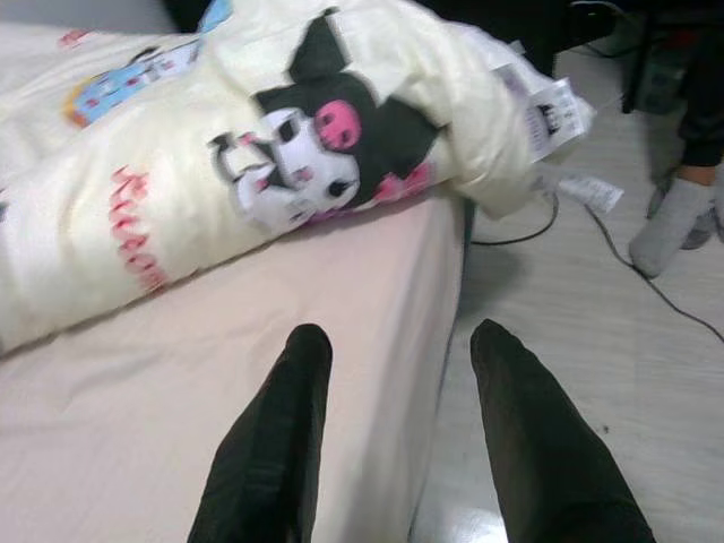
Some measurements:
distance from camera to the spot at pixel (125, 467) = 13.9 inches
the spot at pixel (196, 166) distance from viewpoint = 15.1 inches
distance from the spot at pixel (196, 166) to the spot at pixel (16, 164) = 11.3 inches
viewer distance to the blanket located at (260, 147) = 14.9 inches
the spot at pixel (54, 356) camera distance = 16.2 inches
